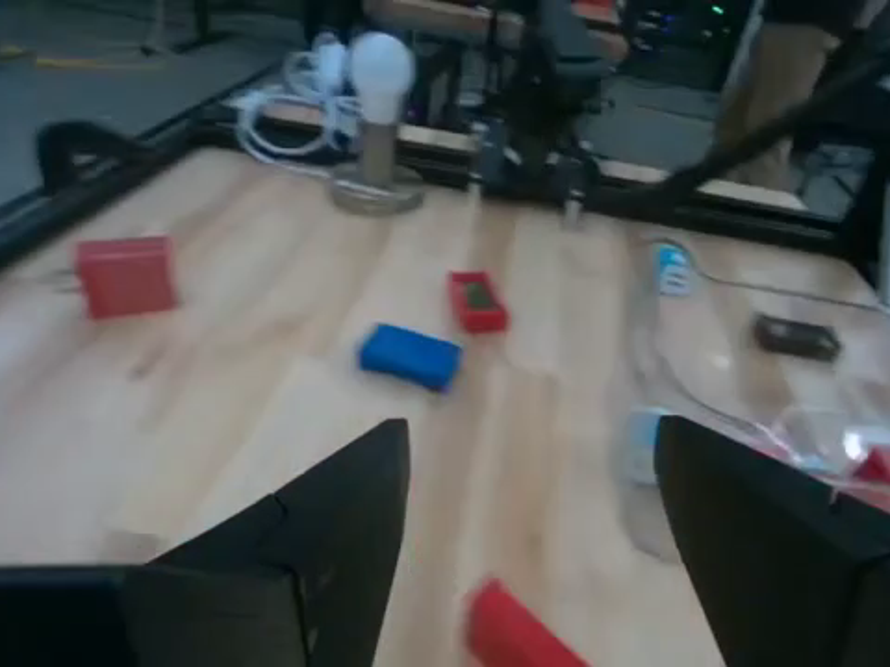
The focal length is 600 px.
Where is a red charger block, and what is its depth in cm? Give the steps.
Location: (121, 265)
Edge pixels: (121, 239), (129, 313)
Span in the image = sqrt((129 - 121)^2 + (313 - 239)^2) = 74 px
Real span ≈ 5.1 cm
Depth = focal length * real span / span in the image = 600 * 5.1 / 74 = 41.4 cm
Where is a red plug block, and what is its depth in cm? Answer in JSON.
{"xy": [512, 640], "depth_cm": 23.2}
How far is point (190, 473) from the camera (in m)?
0.312
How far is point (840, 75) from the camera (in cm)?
57.7
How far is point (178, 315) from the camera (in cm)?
41.8
